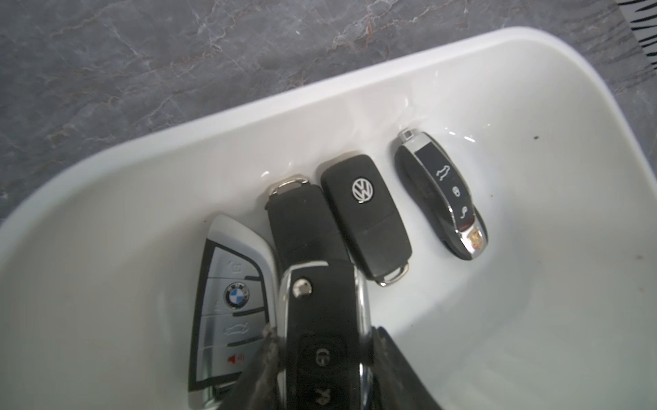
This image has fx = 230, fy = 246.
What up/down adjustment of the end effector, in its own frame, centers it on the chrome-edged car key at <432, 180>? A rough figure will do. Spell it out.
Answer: Four centimetres up.
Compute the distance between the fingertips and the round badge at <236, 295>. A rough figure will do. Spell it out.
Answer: Four centimetres.
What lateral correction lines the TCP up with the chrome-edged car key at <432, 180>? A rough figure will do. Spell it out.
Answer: Six centimetres to the right.
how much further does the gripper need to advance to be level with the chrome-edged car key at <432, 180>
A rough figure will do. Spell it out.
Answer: Six centimetres.
